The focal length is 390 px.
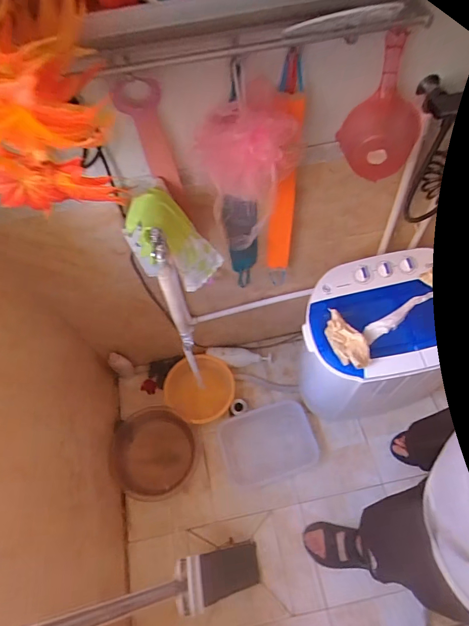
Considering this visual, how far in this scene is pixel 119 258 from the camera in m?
0.99

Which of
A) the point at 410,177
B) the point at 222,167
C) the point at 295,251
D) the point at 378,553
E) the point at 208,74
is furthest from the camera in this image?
the point at 295,251

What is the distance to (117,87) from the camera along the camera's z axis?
57.0 cm

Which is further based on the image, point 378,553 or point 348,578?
point 348,578

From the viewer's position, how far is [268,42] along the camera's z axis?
0.55 metres

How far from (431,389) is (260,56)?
1.23 m

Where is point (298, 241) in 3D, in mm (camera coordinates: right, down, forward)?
(178, -199, 1076)

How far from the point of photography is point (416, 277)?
1.07 m

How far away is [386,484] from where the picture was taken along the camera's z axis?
1.30m

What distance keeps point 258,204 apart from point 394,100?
307 millimetres

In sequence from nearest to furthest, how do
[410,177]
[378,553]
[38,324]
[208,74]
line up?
[208,74], [378,553], [410,177], [38,324]

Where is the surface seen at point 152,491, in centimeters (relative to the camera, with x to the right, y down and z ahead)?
(-28.0, 61.2, 132.3)

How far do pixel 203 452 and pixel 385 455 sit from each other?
633 millimetres

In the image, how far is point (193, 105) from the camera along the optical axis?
647mm

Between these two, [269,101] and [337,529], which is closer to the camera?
[269,101]

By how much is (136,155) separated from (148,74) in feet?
0.64

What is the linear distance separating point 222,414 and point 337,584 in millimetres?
618

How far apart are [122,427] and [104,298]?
0.49m

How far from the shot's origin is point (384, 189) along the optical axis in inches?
39.85

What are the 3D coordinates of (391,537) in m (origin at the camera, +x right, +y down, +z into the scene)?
(0.324, 0.462, 0.795)

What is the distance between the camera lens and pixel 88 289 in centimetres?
104.2

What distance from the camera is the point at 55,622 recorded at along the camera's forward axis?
61.0 cm
